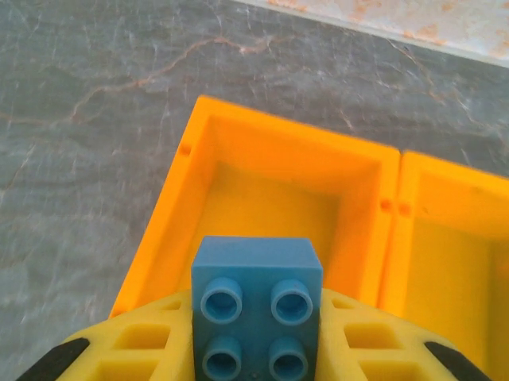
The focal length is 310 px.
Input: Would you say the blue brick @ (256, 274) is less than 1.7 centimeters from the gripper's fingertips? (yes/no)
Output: no
